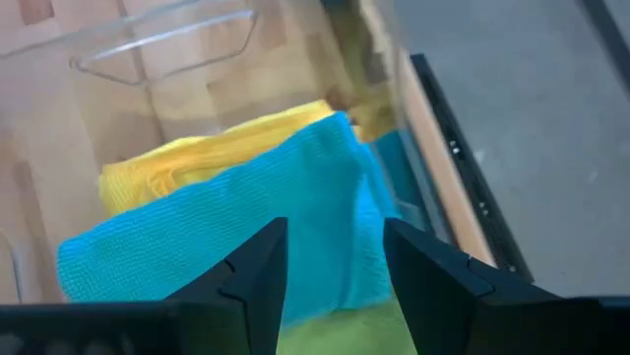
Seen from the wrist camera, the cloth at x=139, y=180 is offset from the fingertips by 0.10m to the left.
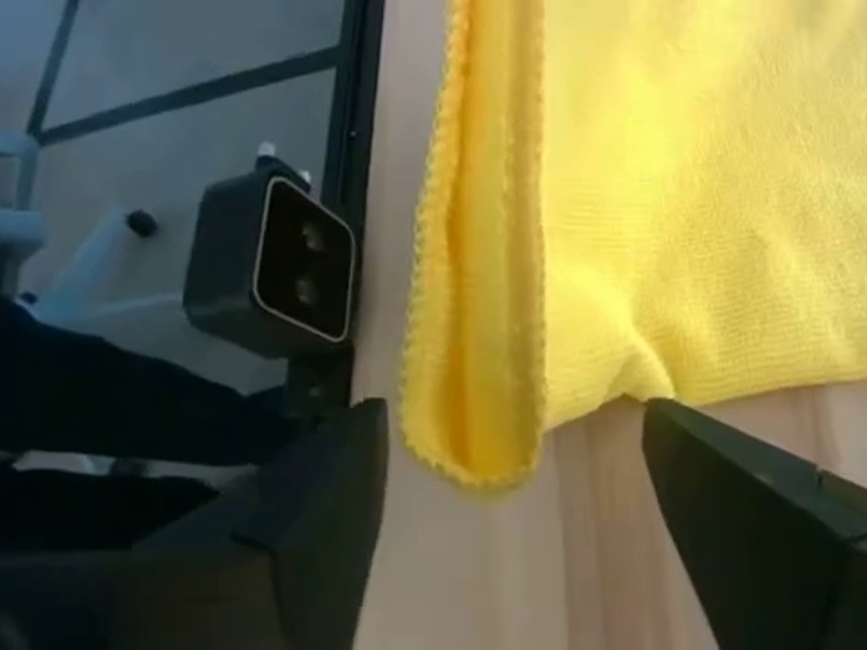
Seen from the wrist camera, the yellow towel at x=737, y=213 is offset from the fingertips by 0.07m to the right.
